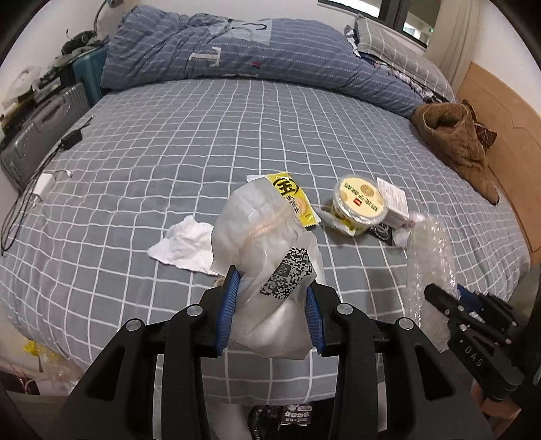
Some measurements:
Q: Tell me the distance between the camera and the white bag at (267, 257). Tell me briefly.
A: 3.8in, roughly.
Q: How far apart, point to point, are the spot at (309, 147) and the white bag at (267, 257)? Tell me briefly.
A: The distance is about 15.9in.
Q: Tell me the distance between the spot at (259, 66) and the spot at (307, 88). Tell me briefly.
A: About 8.6in apart.
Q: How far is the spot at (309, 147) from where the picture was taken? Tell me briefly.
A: It's 17.5in away.
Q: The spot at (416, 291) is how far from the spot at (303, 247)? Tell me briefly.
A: Roughly 6.6in in a straight line.
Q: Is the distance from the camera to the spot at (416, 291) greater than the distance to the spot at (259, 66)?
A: No
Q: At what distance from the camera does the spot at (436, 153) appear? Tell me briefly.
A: It's 22.9in away.
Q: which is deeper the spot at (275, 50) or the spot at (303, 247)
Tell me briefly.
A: The spot at (275, 50).
